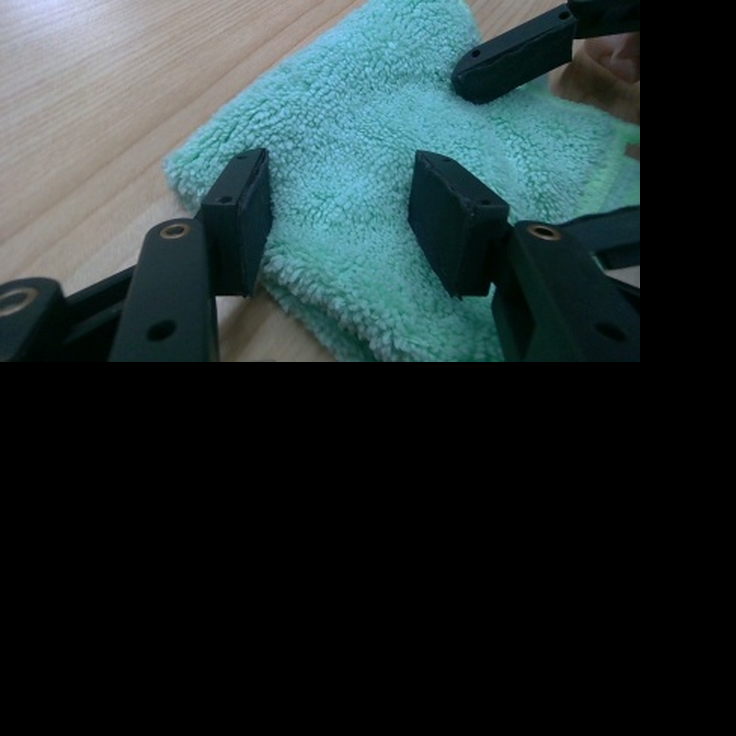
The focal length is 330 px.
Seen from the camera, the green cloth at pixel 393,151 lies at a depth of 4.2 inches.
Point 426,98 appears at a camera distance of 4.8 inches.
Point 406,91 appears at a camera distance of 4.7 inches.
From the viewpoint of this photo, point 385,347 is 3.0 inches away.
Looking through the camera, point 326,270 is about 3.4 inches away.
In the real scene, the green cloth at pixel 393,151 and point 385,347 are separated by 2.3 inches, point to point.
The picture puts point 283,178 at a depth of 3.9 inches.
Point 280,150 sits 3.9 inches from the camera.
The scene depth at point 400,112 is 4.5 inches.
